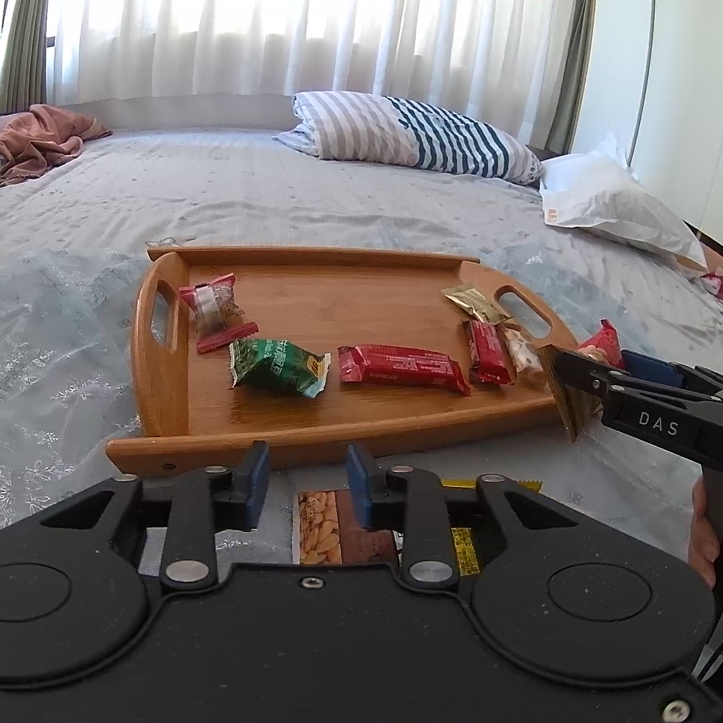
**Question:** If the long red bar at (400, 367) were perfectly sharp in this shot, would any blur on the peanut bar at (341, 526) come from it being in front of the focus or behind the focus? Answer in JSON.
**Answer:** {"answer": "in front of the focus"}

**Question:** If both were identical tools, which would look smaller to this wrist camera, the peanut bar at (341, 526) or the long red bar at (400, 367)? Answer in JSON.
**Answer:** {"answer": "the long red bar"}

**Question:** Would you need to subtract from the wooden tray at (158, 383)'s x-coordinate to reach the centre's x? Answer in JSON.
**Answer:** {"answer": "no"}

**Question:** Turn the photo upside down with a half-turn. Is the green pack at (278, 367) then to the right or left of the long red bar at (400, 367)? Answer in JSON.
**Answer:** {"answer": "right"}

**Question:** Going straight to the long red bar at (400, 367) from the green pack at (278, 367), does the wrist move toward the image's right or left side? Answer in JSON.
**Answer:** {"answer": "right"}

